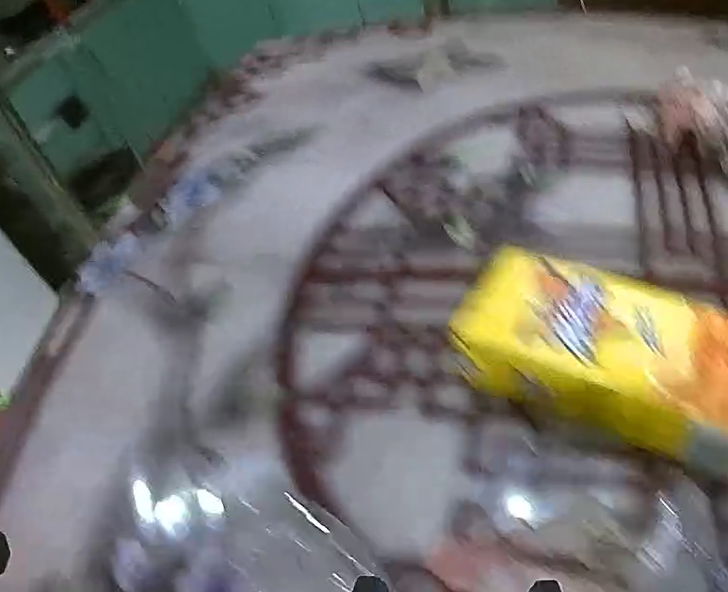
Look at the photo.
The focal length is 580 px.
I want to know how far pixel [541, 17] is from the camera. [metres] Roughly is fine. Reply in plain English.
The camera is 0.56 m from pixel [541, 17].

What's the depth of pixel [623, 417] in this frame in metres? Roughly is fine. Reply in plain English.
It's 0.21 m away.

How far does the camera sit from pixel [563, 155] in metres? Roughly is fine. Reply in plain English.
About 0.37 m from the camera.

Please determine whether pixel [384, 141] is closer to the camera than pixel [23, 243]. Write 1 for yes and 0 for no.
1

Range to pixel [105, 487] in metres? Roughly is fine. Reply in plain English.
Looks like 0.29 m.

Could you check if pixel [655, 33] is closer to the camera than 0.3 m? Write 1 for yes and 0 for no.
0

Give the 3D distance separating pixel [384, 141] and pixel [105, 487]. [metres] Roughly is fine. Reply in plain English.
I get 0.31 m.

